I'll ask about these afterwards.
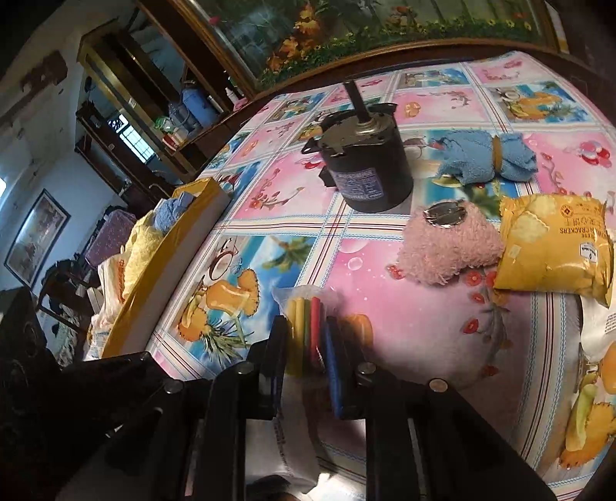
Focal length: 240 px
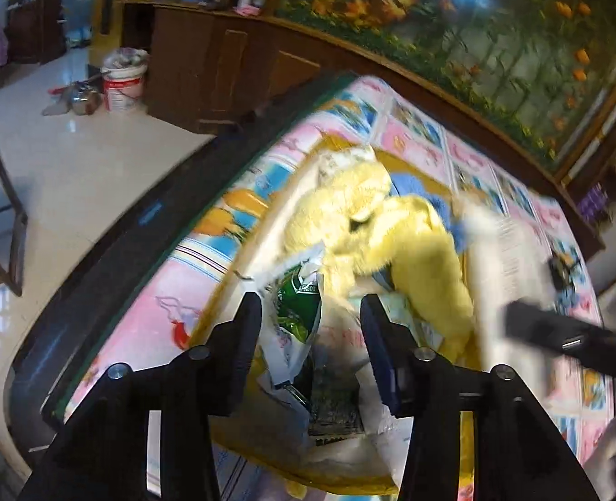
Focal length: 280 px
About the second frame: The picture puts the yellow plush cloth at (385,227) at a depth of 7.8 inches.
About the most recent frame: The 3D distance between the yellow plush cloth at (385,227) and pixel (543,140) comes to 61.8 inches.
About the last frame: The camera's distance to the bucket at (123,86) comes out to 46.3 inches.
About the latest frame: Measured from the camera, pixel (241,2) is 37.5 inches away.
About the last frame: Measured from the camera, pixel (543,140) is 40.7 inches away.
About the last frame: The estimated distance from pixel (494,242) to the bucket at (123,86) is 72.4 inches.
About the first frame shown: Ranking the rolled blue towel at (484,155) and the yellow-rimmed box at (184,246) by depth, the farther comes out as the yellow-rimmed box.
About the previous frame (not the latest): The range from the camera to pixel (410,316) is 4.4 inches.
